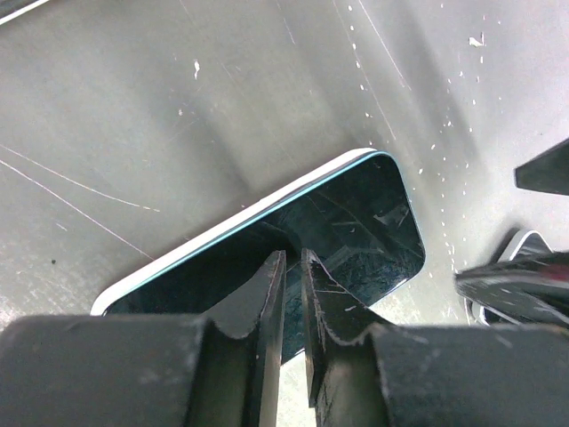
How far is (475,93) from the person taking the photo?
20.3cm

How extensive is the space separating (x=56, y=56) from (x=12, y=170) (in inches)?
1.72

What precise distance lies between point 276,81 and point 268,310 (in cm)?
10.8

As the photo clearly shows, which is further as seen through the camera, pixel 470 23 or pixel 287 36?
pixel 470 23

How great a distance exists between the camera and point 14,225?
125 mm

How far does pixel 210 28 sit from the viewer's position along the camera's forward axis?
0.464ft

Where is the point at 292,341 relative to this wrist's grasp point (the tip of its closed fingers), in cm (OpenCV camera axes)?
(0.1, 4.3, 1.9)

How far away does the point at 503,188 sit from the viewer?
0.738 feet

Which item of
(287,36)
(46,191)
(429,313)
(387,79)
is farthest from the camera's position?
(429,313)

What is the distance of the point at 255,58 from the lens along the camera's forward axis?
15.1 centimetres

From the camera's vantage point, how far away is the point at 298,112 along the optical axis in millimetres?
162

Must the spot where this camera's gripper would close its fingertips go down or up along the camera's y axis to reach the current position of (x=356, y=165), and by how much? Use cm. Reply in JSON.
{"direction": "up", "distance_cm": 4.1}

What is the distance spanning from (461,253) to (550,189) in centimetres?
6.3

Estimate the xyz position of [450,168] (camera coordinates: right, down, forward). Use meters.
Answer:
(0.095, -0.027, 0.204)

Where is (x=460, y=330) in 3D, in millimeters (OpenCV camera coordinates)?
(17, 11, 33)

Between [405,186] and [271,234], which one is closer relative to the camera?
[271,234]

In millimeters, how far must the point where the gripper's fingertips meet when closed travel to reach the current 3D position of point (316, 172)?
45

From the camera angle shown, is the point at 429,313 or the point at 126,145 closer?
the point at 126,145

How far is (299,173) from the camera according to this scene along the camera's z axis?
166 millimetres

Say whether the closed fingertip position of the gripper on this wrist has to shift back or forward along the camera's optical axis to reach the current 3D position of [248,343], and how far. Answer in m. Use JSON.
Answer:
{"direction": "back", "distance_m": 0.097}

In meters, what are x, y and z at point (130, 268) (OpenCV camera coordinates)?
(-0.066, 0.022, 0.143)

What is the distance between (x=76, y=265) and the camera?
135mm

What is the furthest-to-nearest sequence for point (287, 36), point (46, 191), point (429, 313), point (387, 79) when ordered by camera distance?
point (429, 313), point (387, 79), point (287, 36), point (46, 191)

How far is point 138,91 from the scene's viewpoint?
0.442 feet

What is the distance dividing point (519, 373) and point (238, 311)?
62mm

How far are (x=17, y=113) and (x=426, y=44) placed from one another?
18.9cm

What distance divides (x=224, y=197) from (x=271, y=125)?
0.128 ft
